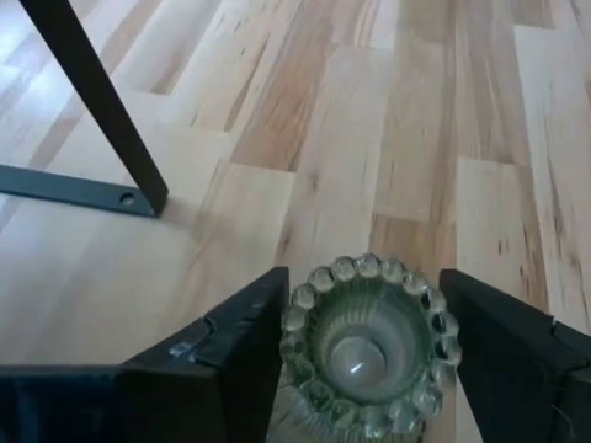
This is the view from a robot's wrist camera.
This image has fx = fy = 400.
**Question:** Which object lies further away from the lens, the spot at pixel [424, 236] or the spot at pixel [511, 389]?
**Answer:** spot at pixel [424, 236]

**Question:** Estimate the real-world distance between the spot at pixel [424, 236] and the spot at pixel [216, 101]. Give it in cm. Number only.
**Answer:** 15.1

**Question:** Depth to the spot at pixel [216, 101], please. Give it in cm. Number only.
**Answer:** 25.3

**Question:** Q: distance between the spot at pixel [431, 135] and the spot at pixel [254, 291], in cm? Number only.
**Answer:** 18.3

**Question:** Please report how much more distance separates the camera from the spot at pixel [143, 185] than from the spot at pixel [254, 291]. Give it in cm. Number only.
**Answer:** 9.8

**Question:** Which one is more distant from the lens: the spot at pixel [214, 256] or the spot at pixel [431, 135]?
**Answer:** spot at pixel [431, 135]

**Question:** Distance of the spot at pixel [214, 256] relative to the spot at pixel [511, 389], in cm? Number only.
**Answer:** 15.1

